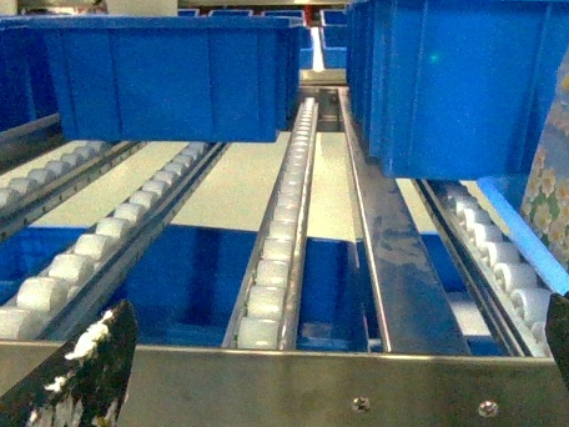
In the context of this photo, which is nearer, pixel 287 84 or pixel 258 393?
pixel 258 393

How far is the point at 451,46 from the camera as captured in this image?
416mm

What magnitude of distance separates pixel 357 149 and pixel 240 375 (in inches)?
15.48

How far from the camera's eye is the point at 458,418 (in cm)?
22.1

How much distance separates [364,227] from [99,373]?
0.977ft

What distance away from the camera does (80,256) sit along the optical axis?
15.15 inches

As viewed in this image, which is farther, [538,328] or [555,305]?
[538,328]

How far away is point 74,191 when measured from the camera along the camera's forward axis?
650 millimetres

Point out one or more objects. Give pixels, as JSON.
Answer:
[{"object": "smaller blue bin", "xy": [161, 73]}]

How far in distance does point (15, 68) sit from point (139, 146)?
19.9cm

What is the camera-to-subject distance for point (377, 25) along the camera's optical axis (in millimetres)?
439

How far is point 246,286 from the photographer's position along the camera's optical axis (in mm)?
348

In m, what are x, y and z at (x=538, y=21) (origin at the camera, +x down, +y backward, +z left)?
(-0.159, -0.401, -0.210)

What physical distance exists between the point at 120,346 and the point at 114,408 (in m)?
0.011

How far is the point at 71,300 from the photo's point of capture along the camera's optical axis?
1.166 feet

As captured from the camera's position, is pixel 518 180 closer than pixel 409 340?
No

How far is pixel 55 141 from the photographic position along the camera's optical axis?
748 mm

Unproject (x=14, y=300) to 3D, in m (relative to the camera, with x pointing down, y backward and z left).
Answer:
(0.057, -0.335, 0.177)
